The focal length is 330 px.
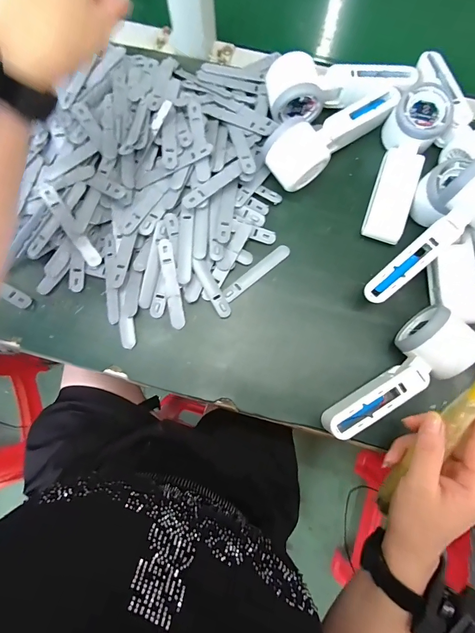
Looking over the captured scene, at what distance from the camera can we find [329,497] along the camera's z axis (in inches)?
37.43

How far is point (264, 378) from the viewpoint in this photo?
0.347 meters

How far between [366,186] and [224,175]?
174mm

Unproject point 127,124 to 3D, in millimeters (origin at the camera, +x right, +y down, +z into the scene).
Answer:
(-123, -213, 363)

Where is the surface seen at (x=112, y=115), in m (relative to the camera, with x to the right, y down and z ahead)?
(-0.139, -0.224, 0.364)

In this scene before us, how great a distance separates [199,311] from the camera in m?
0.352

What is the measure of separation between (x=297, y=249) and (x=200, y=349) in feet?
0.518

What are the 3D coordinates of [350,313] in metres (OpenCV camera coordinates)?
(0.125, -0.004, 0.361)

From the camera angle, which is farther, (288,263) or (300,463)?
(300,463)

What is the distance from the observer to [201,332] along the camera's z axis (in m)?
0.350

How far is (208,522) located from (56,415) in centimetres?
35.6

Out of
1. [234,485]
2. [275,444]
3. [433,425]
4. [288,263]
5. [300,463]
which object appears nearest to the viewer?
[433,425]

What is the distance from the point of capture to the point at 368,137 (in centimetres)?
40.2

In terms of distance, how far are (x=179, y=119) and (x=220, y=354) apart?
270mm

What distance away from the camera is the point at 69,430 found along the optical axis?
1.581 ft

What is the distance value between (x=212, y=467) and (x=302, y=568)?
0.725 meters

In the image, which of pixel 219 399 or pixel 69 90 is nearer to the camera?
pixel 219 399

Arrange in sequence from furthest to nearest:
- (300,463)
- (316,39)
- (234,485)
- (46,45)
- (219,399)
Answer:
(300,463), (316,39), (234,485), (219,399), (46,45)

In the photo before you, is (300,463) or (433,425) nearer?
(433,425)

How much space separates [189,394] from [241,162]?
25.7 cm

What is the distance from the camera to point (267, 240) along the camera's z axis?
0.369 meters

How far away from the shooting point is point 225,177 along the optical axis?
1.164 ft

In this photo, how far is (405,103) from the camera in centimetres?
35.1
